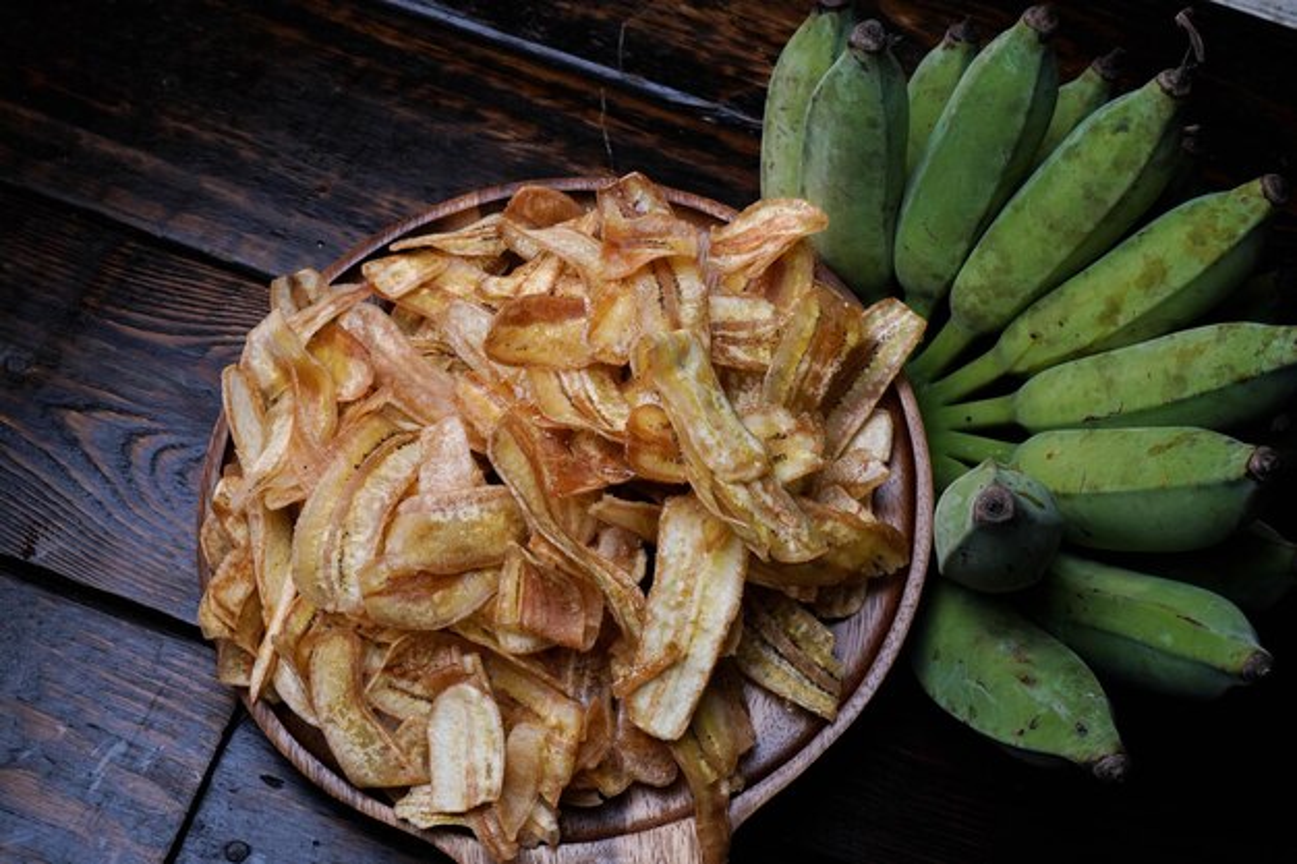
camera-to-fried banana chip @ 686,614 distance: 71.9 cm
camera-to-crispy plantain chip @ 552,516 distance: 72.4 cm
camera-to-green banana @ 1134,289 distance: 74.6 cm
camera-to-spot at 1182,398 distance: 72.3 cm
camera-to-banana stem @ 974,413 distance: 80.4 cm
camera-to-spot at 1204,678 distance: 71.2 cm
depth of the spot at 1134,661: 73.2 cm
